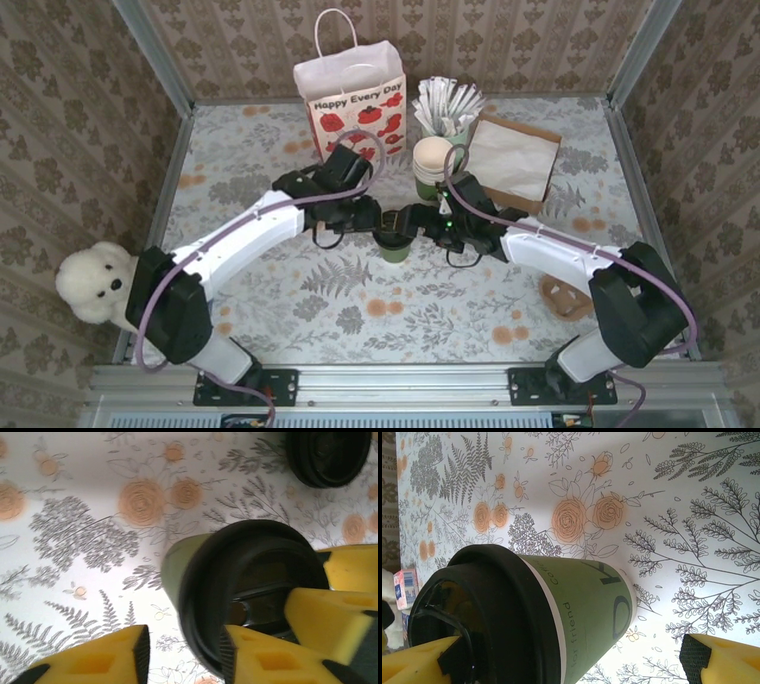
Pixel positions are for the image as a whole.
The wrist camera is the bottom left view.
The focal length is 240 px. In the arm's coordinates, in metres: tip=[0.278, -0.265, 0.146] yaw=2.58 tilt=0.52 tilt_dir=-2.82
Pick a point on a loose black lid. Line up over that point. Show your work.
Loose black lid: pixel (334, 441)
Where the gripper would land: (134, 578)
Gap right in the image: about 0.207 m
Gap up in the image: about 0.133 m
Image right, in the arm's axes = (cos(yaw), sin(yaw)) = (cos(2.58), sin(2.58)) = (-0.846, 0.533)
Image up, in the arm's axes = (-sin(yaw), cos(yaw)) = (-0.533, -0.846)
Move = gap right * image right + gap up * image up = 0.207 * (-0.846, 0.533) + 0.133 * (-0.533, -0.846) = (-0.246, -0.002) m
New position = tip + move = (0.278, -0.265) + (-0.246, -0.002) = (0.032, -0.267) m
Distance to move = sqrt((-0.246)^2 + (-0.002)^2) = 0.246 m
Lined up to begin with (within 0.02 m)? 0.246 >= 0.02, so no
